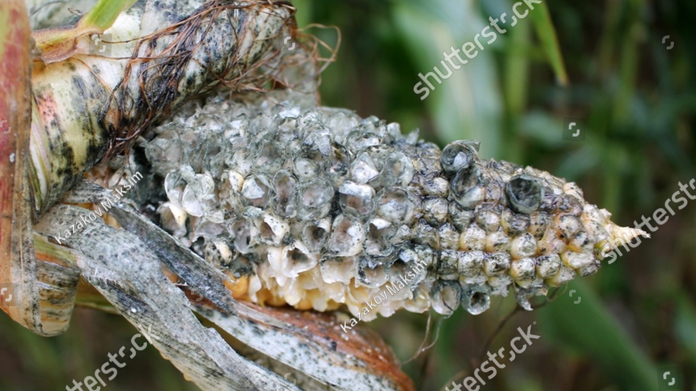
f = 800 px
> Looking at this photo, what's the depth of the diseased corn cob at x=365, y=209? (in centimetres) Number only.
20.4
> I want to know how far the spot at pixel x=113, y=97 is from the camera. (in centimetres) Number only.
20.7
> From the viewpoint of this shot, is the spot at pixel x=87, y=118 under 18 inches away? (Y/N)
Y
